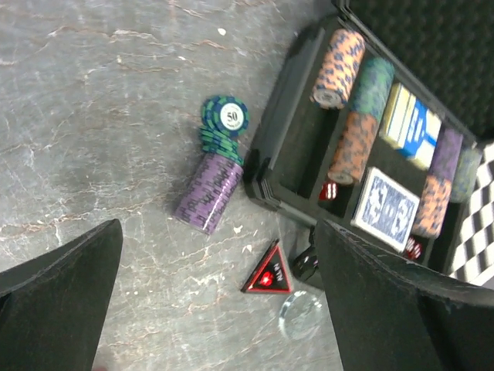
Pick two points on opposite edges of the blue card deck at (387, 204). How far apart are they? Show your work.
Actual size ≈ 6.6 cm
Edge pixels: (377, 237), (395, 182)
Size in the image = sqrt((395 - 377)^2 + (237 - 182)^2) = 58 px
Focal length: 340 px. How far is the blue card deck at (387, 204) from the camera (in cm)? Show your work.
Distance = focal length * actual size / size in the image = 340 * 6.6 / 58 = 38.7 cm
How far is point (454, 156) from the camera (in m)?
0.42
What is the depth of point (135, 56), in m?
0.30
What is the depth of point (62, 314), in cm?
9.3
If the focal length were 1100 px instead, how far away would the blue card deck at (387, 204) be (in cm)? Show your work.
Distance = focal length * actual size / size in the image = 1100 * 6.6 / 58 = 125.2 cm
